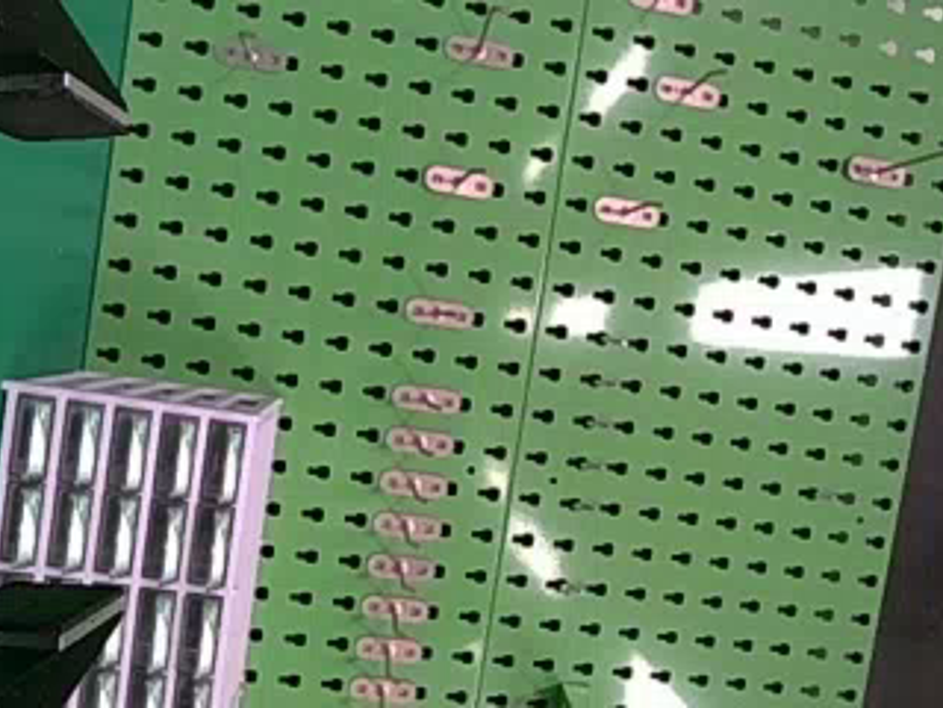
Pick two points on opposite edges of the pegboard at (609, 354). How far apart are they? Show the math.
Physical size ≈ 99.3 cm
Opposite edges: (92, 354), (923, 354)
Size in the image = 923 - 92 = 831 px
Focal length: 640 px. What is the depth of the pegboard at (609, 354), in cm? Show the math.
Distance from the camera = focal length · physical size / size in the image = 640 · 99.3 / 831 = 76.5 cm
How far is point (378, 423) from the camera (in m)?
0.730
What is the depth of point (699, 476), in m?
0.777
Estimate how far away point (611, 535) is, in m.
0.760
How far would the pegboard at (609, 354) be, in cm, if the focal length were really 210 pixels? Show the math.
Distance from the camera = focal length · physical size / size in the image = 210 · 99.3 / 831 = 25.1 cm
